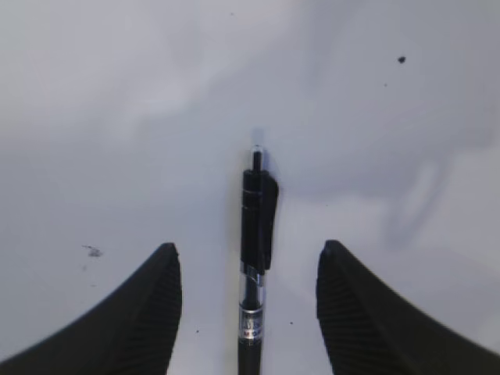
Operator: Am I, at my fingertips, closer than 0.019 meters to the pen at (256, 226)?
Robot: No.
